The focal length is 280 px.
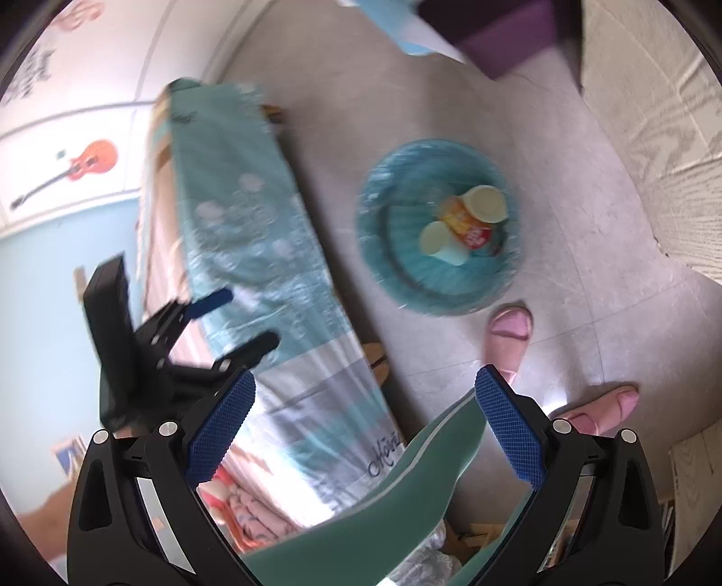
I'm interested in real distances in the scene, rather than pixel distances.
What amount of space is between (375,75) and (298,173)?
1.364ft

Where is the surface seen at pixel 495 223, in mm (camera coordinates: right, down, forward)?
(251, -135, 480)

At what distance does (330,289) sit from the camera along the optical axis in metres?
0.708

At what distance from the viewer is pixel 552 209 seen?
0.450 meters

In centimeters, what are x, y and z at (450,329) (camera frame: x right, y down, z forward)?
(21.7, 9.0, 67.5)

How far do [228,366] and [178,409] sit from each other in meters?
0.049

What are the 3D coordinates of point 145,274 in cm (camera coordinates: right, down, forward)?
(-109.4, -9.7, 106.3)

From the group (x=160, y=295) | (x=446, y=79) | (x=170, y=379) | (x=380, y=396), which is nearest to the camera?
(x=170, y=379)

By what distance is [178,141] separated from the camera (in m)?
0.515

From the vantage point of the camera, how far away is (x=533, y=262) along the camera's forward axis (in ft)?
1.661

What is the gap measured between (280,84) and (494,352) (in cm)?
114.4

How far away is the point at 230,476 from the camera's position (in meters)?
1.165

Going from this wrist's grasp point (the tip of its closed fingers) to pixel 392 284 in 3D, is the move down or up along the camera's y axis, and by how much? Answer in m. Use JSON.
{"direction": "up", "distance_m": 0.052}

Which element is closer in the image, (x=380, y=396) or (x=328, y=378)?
(x=328, y=378)

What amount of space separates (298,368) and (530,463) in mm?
562

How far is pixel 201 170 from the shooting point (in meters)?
0.549

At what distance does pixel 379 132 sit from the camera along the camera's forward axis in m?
0.641

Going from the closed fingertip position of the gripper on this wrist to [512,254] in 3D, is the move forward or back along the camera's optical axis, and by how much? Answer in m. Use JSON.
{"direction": "forward", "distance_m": 0.163}

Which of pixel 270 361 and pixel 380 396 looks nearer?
pixel 270 361

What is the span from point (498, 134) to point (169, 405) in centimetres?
67.4

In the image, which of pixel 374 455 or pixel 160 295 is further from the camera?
pixel 160 295

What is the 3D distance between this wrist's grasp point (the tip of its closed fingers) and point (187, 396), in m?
0.127

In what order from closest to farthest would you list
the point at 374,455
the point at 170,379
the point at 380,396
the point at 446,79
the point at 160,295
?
the point at 170,379, the point at 446,79, the point at 374,455, the point at 380,396, the point at 160,295

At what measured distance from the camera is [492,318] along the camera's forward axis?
594mm

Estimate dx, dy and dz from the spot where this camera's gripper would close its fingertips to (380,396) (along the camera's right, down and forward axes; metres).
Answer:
(0.041, 0.237, 0.576)

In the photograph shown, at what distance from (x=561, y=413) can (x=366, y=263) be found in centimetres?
61.1

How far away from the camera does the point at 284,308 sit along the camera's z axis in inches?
23.72
